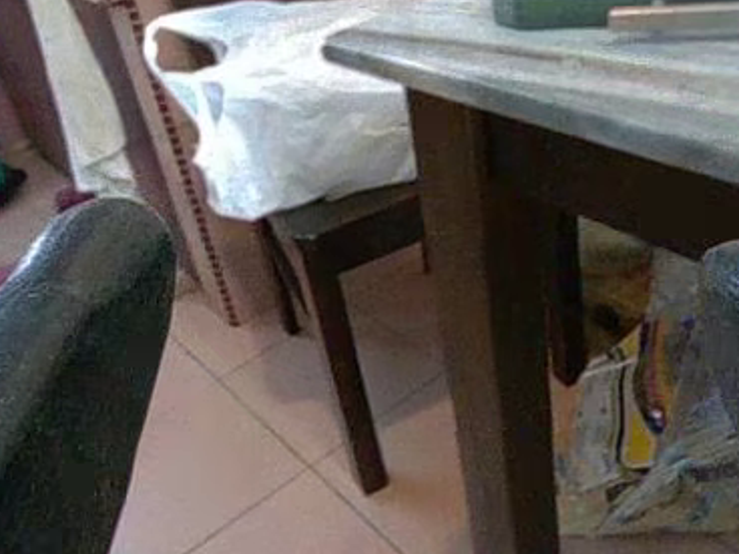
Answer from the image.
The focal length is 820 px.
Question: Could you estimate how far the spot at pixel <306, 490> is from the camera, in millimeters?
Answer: The distance from the camera to the spot at pixel <306, 490> is 1111mm.

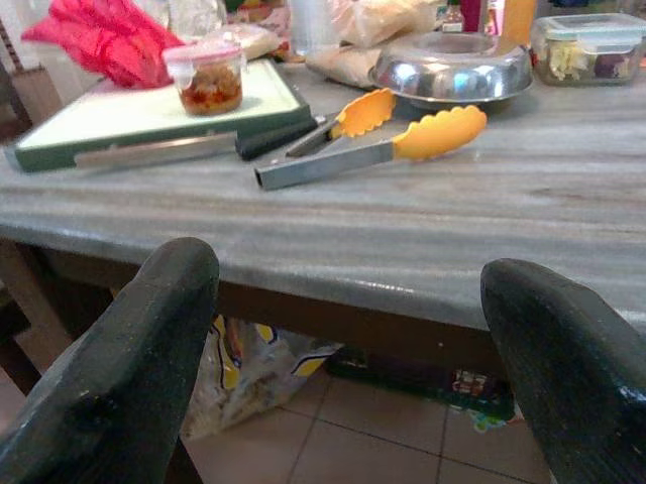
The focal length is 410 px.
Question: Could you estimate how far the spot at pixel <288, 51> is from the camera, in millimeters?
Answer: The distance from the camera to the spot at pixel <288, 51> is 755mm.

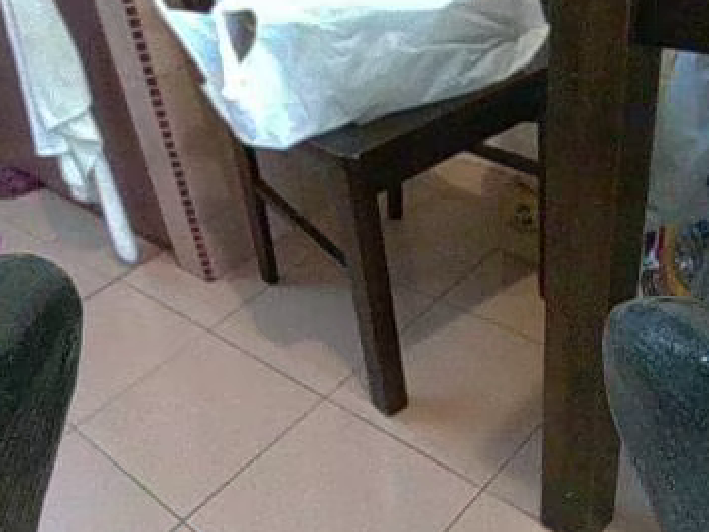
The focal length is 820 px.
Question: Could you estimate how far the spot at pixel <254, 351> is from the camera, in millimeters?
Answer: The distance from the camera to the spot at pixel <254, 351> is 1250mm.

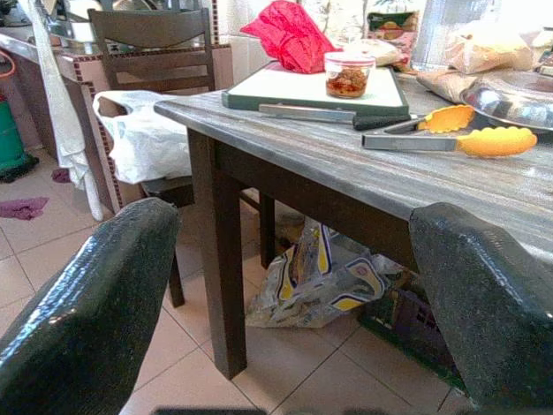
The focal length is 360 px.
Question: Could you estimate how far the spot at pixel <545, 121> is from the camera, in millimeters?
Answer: The distance from the camera to the spot at pixel <545, 121> is 443mm.

